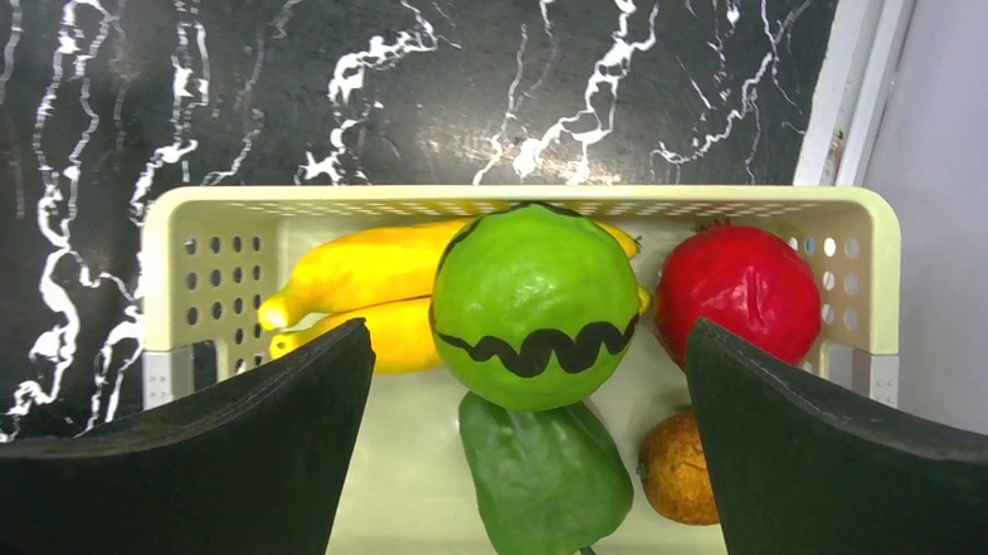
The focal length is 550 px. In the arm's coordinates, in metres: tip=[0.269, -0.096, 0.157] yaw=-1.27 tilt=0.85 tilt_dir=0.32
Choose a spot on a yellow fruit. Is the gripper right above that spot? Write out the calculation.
Yellow fruit: pixel (371, 268)
Spot straight below the gripper: (529, 314)
Offset right in the picture ≈ -0.073 m
Offset up in the picture ≈ 0.013 m
Picture right, in the arm's axes = (cos(yaw), sin(yaw)) = (cos(-1.27), sin(-1.27)) = (0.296, -0.955)
Picture up, in the arm's axes = (-sin(yaw), cos(yaw)) = (0.955, 0.296)
Move = offset right × picture right + offset up × picture up = -0.073 × (0.296, -0.955) + 0.013 × (0.955, 0.296) = (-0.009, 0.074) m
Target = tip + move = (0.269, -0.096) + (-0.009, 0.074) = (0.260, -0.022) m
Distance to move = √((-0.009)² + 0.074²) = 0.075 m
Lined up (within 0.02 m)? 0.075 ≥ 0.02, so no
